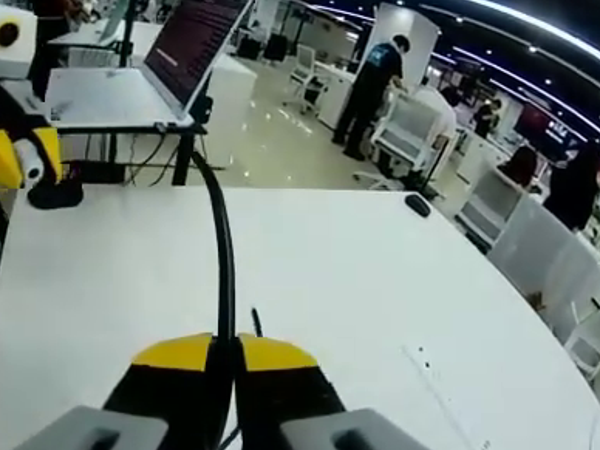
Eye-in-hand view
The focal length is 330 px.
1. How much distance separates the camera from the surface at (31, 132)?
0.164 metres
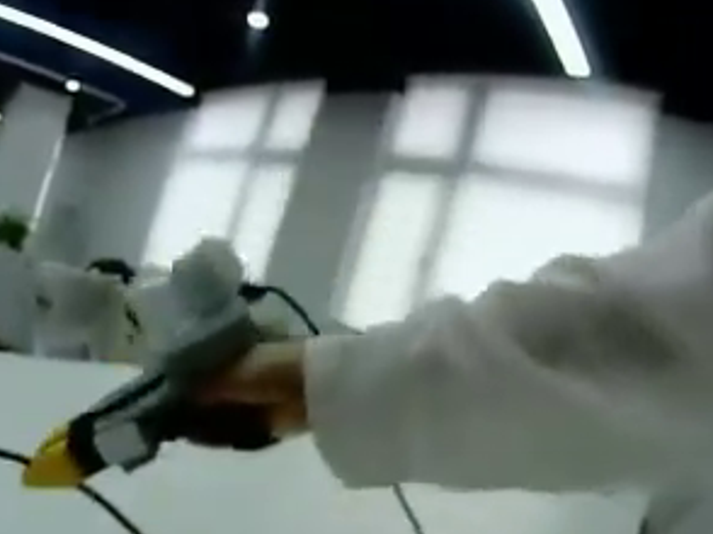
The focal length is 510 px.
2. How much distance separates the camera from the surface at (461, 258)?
2.756 metres
